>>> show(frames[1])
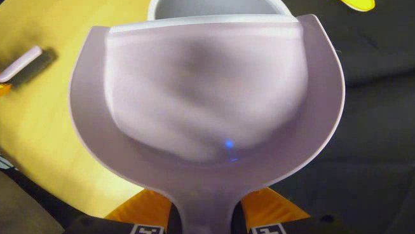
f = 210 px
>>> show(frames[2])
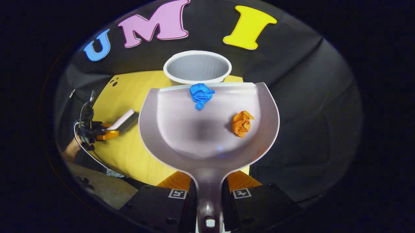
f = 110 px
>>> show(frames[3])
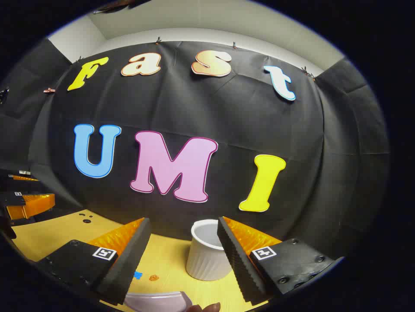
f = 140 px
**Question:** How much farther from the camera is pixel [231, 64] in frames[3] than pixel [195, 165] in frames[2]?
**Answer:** 37.4 cm

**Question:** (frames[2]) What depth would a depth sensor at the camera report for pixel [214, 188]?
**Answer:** 8.5 cm

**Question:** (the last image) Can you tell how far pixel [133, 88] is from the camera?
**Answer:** 48.2 cm

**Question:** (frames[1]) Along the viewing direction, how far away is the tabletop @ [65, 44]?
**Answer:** 40.0 cm

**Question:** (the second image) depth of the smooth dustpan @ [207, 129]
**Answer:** 16.9 cm

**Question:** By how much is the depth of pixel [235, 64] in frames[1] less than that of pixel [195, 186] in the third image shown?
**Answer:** 36.1 cm

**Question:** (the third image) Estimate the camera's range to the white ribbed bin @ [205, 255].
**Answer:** 29.1 cm

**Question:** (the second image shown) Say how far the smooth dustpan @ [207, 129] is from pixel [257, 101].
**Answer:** 10.7 cm

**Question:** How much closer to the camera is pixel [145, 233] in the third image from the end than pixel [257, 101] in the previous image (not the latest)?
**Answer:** 10.0 cm

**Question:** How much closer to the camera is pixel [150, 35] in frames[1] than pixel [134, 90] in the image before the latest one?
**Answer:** 31.2 cm

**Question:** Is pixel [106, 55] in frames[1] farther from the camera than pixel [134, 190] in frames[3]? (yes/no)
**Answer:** No

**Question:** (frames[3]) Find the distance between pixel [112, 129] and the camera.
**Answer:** 45.7 cm

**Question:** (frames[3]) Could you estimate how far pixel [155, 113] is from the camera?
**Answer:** 49.6 cm

